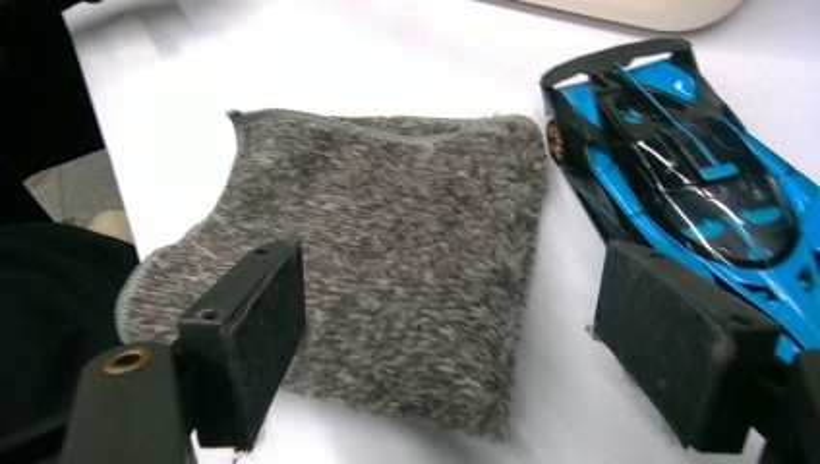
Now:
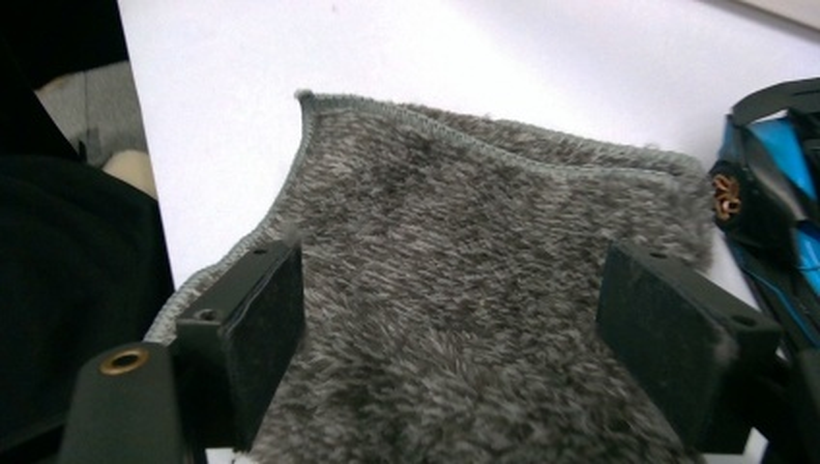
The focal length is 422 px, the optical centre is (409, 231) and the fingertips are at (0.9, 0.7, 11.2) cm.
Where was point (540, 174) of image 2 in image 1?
[415, 144]
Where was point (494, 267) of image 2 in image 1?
[384, 212]
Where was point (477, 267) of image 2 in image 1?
[372, 213]
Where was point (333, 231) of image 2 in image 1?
[264, 207]
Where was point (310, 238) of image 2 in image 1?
[247, 216]
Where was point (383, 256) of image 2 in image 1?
[303, 218]
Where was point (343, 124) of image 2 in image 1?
[264, 130]
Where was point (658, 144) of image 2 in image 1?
[501, 112]
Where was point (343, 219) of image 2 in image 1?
[270, 198]
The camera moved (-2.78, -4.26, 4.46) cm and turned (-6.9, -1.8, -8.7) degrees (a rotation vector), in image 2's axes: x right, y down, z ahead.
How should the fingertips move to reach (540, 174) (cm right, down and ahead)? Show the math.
Same point in image 1: (415, 144)
Lens distortion: small
Corrected for the turn = (415, 144) rotated by (6.9, 1.8, 8.7) degrees = (446, 92)
Disparity in x = 446 - 540 = -94 px
Pixels from centre = 446 - 409 = 37 px
Depth = (focal length × move right - pixels from centre × move ahead) / disparity = (422 × (-2.78) - 37 × 4.46) / (-94) = (-1173.16 - 165.02) / (-94) = -1338.18 / (-94) = 14.2 cm
Right of the camera = (x - centre x) × depth / focal length = (540 - 409) × 14.2 / 422 = 4.4 cm
Down from the camera = (y - centre y) × depth / focal length = (174 - 231) × 14.2 / 422 = -1.9 cm
Offset = (right, down, depth) - fingertips = (4.4, -1.9, 14.2) - (0.9, 0.7, 11.2) = (3.5, -2.6, 3.0) cm
Between the fingers? no
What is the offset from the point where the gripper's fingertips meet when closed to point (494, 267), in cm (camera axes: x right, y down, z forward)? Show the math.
Same point in image 1: (384, 212)
Lens distortion: small
Corrected for the turn = (384, 212) rotated by (6.9, 1.8, 8.7) degrees = (404, 158)
Disparity in y = 158 - 267 = -109 px
Pixels from centre = 158 - 231 = -73 px
Depth = (focal length × move down - pixels from centre × move ahead) / disparity = (422 × (-4.26) - (-73) × 4.46) / (-109) = (-1797.72 - (-325.58)) / (-109) = -1472.14 / (-109) = 13.5 cm
Right of the camera = (x - centre x) × depth / focal length = (494 - 409) × 13.5 / 422 = 2.7 cm
Down from the camera = (y - centre y) × depth / focal length = (267 - 231) × 13.5 / 422 = 1.2 cm
Offset = (right, down, depth) - fingertips = (2.7, 1.2, 13.5) - (0.9, 0.7, 11.2) = (1.8, 0.5, 2.3) cm
Between the fingers? no
